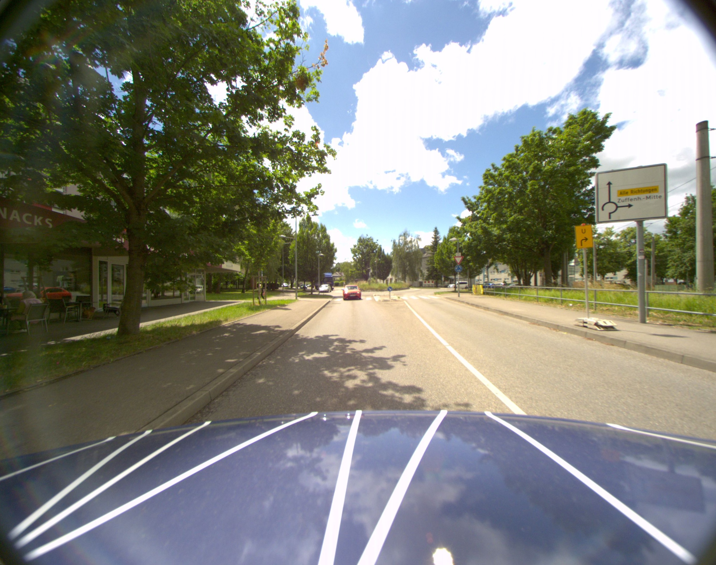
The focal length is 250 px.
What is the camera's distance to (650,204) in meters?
6.91

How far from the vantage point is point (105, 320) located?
35.3 feet

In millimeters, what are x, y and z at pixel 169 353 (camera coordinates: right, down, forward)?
(-4291, 1537, 5684)

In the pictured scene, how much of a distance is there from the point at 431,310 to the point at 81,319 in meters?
15.6

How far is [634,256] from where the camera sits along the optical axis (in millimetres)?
69053

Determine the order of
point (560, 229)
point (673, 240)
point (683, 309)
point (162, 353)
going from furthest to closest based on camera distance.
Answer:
1. point (673, 240)
2. point (560, 229)
3. point (683, 309)
4. point (162, 353)

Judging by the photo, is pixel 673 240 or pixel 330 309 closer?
pixel 330 309

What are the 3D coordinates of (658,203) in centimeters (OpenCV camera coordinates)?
(816, -224, 686)

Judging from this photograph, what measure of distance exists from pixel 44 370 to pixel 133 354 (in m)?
1.19

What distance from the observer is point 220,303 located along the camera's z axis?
20.2 m

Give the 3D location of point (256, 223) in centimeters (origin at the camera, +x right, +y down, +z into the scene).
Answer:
(-303, -180, 736)

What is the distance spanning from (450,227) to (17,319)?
1457 inches

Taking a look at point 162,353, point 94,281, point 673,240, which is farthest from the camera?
point 673,240

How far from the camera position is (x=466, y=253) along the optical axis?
78.3 ft

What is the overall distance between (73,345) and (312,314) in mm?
7925

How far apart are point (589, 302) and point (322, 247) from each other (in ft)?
83.2

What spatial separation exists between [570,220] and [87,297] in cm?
3010

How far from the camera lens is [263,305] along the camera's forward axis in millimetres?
17117

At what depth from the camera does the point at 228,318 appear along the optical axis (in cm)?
1084

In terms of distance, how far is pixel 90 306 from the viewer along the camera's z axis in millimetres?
11184

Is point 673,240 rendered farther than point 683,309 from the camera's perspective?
Yes

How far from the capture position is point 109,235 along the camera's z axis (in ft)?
19.2
